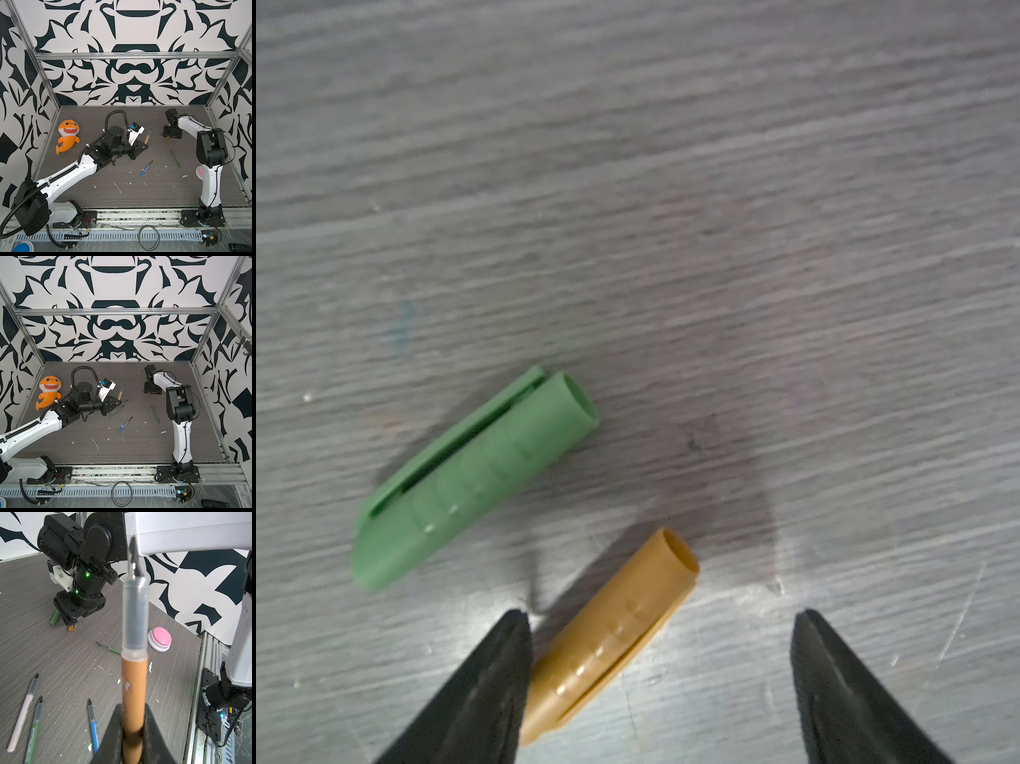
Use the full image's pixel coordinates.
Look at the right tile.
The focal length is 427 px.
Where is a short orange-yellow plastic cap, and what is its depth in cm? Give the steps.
Location: (615, 635)
Edge pixels: (574, 616), (626, 666)
Span in pixels = √((626 − 574)² + (666 − 616)²) = 72 px
Real span ≈ 1.5 cm
Distance = focal length × real span / span in pixels = 427 × 1.5 / 72 = 8.9 cm
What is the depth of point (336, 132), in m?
0.08
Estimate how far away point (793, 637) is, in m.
0.09
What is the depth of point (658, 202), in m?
0.09
